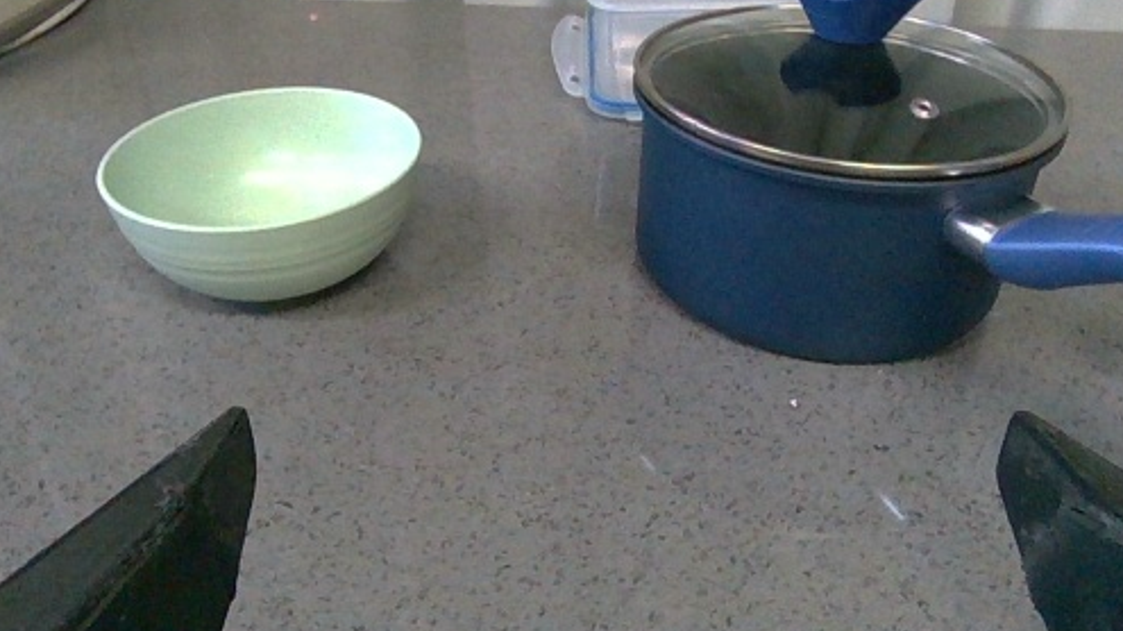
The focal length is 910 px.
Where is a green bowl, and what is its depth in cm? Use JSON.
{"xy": [250, 196], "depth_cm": 43.8}
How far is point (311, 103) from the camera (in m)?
0.444
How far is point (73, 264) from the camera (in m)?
0.414
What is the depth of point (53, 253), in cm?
42.2
